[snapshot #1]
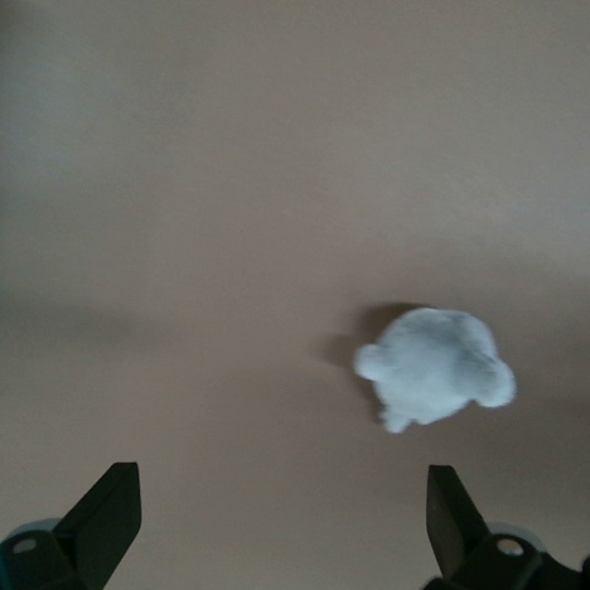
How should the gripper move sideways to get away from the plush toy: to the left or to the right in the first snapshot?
Left.

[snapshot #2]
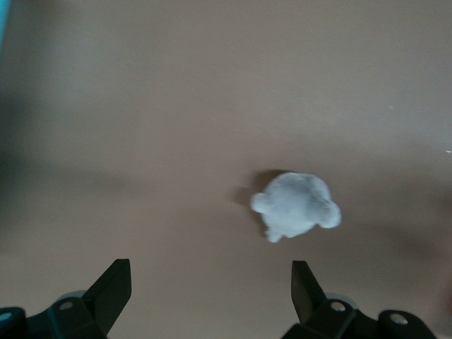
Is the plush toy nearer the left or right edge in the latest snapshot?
Right.

